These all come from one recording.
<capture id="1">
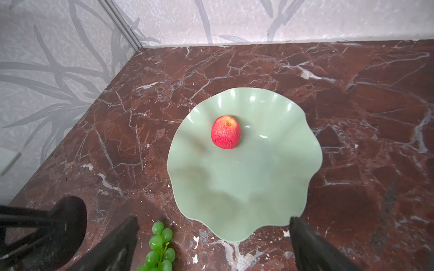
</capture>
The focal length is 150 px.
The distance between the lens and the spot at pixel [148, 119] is 43 cm.
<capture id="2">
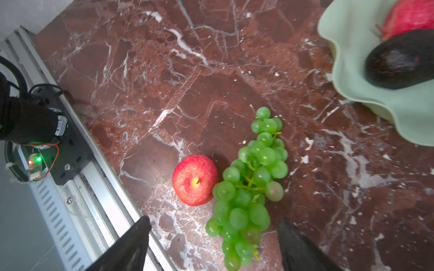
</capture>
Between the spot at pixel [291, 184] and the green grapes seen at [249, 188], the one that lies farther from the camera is the spot at pixel [291, 184].
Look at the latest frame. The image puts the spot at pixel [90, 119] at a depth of 28 cm.
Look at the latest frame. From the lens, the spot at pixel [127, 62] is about 30 cm away.
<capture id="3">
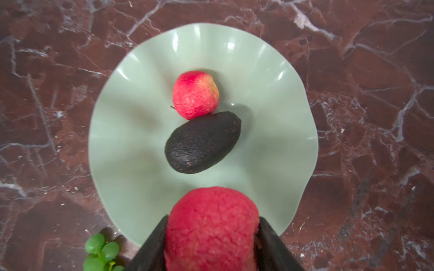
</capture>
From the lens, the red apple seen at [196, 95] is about 17 cm away.
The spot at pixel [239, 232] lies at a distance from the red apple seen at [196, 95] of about 13 cm.
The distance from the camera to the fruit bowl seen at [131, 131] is 18 cm.
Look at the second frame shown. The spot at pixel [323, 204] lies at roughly 19 cm from the camera.
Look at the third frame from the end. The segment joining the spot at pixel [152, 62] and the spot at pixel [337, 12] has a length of 55 cm.
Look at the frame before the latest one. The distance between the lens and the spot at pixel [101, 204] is 24 cm.
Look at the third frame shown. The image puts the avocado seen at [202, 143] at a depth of 16 cm.
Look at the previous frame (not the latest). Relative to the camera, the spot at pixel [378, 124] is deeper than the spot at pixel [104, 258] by 14 cm.
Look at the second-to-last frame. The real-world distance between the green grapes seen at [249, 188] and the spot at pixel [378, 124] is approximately 19 cm.
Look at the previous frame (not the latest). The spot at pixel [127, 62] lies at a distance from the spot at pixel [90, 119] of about 12 cm.
